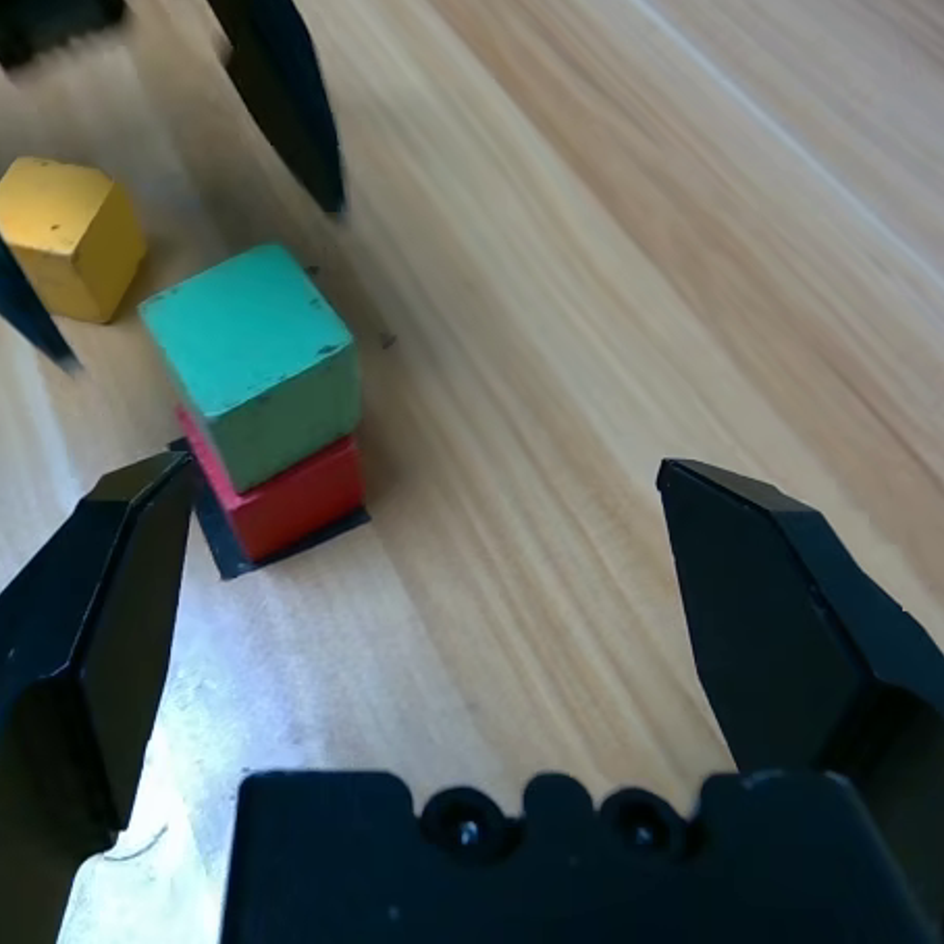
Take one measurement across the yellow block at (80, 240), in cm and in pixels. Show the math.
Actual span ≈ 6.0 cm
Edges: (29, 157), (120, 304)
Span in the image = √((120 − 29)² + (304 − 157)²) = 173 px
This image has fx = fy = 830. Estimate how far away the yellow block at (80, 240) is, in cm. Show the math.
Distance from the camera = focal length × actual span / span in the image = 830 × 6.0 / 173 = 28.8 cm
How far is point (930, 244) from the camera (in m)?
0.303
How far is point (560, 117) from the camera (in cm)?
35.0
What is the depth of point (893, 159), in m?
0.326
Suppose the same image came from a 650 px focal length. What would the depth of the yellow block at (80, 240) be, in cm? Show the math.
Distance from the camera = focal length × actual span / span in the image = 650 × 6.0 / 173 = 22.5 cm
